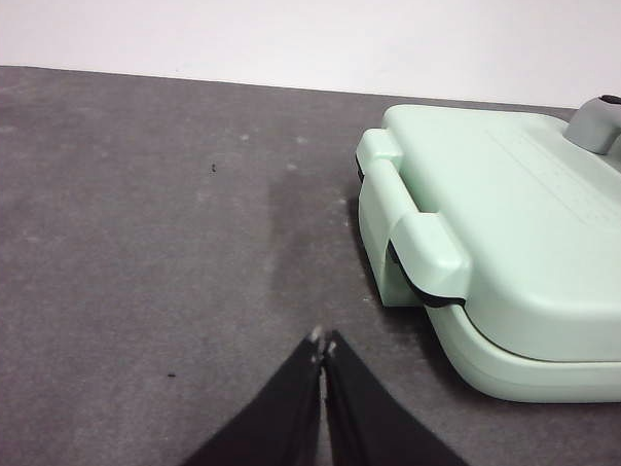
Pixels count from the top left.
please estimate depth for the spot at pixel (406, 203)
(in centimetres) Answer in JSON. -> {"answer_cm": 27.6}
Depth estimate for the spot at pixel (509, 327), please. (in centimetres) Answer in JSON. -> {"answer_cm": 20.5}
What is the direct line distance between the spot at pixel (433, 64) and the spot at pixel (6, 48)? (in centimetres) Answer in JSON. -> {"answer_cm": 58.9}
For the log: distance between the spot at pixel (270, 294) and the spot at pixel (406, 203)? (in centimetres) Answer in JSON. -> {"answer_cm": 10.7}
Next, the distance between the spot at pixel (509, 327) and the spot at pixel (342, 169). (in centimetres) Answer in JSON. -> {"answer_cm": 29.7}
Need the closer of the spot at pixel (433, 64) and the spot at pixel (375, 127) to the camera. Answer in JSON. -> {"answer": "spot at pixel (375, 127)"}
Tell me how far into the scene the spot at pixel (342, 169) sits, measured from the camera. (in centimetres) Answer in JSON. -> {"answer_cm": 47.6}
